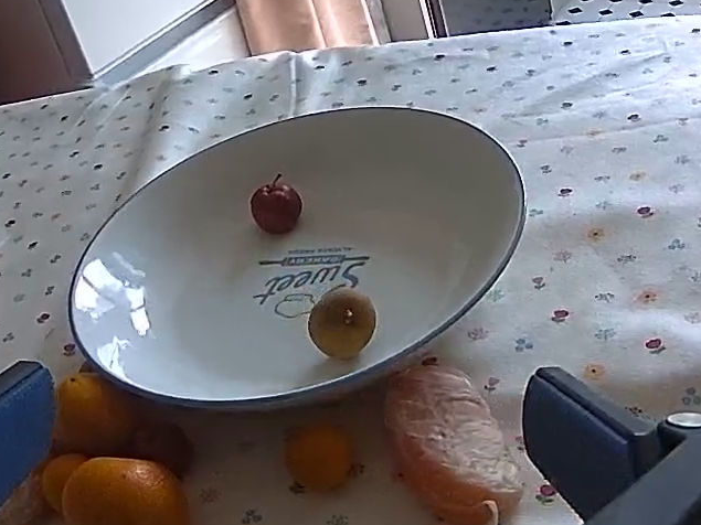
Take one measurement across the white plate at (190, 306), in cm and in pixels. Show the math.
Physical size ≈ 20.4 cm
Opposite edges: (78, 344), (518, 177)
Size in the image = sqrt((518 - 78)^2 + (344 - 177)^2) = 471 px
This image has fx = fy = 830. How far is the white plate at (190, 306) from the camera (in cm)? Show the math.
Depth = focal length * physical size / size in the image = 830 * 20.4 / 471 = 35.9 cm
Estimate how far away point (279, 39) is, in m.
1.462
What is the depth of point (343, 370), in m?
0.327
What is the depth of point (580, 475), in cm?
11.0
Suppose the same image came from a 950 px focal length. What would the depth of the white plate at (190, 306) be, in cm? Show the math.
Depth = focal length * physical size / size in the image = 950 * 20.4 / 471 = 41.1 cm
